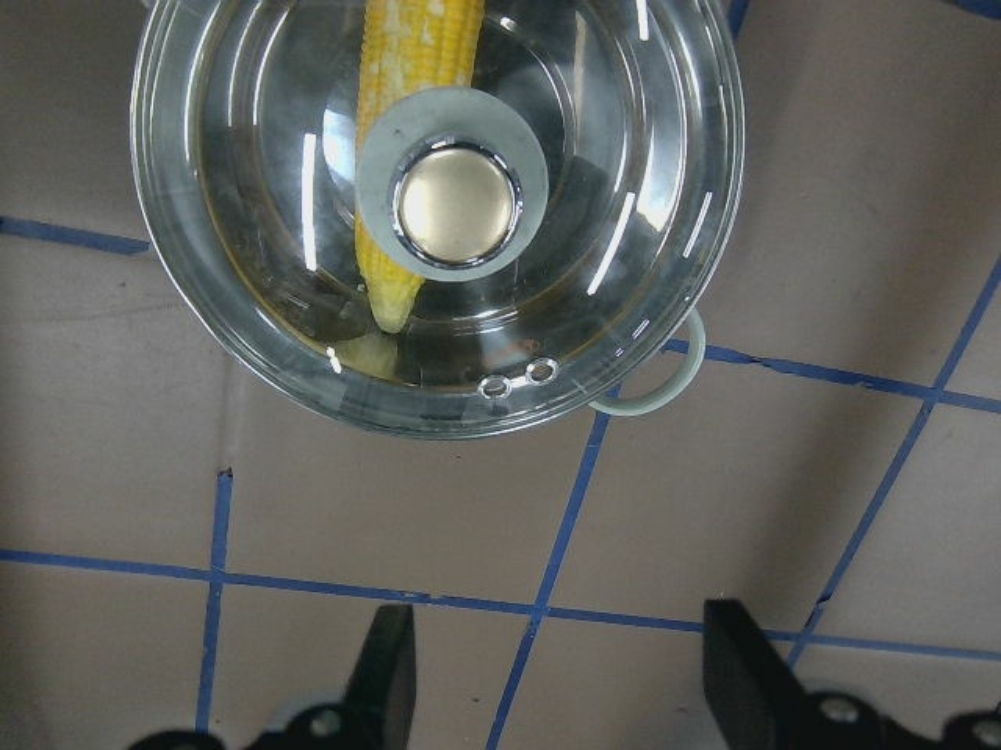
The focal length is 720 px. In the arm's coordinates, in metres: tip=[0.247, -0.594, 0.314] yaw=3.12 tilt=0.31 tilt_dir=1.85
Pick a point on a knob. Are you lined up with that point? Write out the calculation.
Knob: pixel (457, 203)
Going straight down, the gripper lands at: (483, 319)
Gap right in the image ≈ -0.015 m
Gap up in the image ≈ 0.079 m
Image right, in the arm's axes = (cos(yaw), sin(yaw)) = (cos(3.12), sin(3.12)) = (-1.000, 0.022)
Image up, in the arm's axes = (-sin(yaw), cos(yaw)) = (-0.022, -1.000)
Move = gap right * image right + gap up * image up = -0.015 * (-1.000, 0.022) + 0.079 * (-0.022, -1.000) = (0.013, -0.079) m
New position = tip + move = (0.247, -0.594) + (0.013, -0.079) = (0.260, -0.673) m
Length of the move = sqrt(0.013^2 + (-0.079)^2) = 0.080 m
Lined up (within 0.02 m)? 0.080 >= 0.02, so no
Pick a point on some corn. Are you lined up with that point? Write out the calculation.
Corn: pixel (418, 55)
Going straight down, the gripper lands at: (483, 319)
Gap right in the image ≈ -0.026 m
Gap up in the image ≈ 0.125 m
Image right, in the arm's axes = (cos(yaw), sin(yaw)) = (cos(3.12), sin(3.12)) = (-1.000, 0.022)
Image up, in the arm's axes = (-sin(yaw), cos(yaw)) = (-0.022, -1.000)
Move = gap right * image right + gap up * image up = -0.026 * (-1.000, 0.022) + 0.125 * (-0.022, -1.000) = (0.023, -0.126) m
New position = tip + move = (0.247, -0.594) + (0.023, -0.126) = (0.270, -0.720) m
Length of the move = sqrt(0.023^2 + (-0.126)^2) = 0.128 m
Lined up (within 0.02 m)? 0.128 >= 0.02, so no
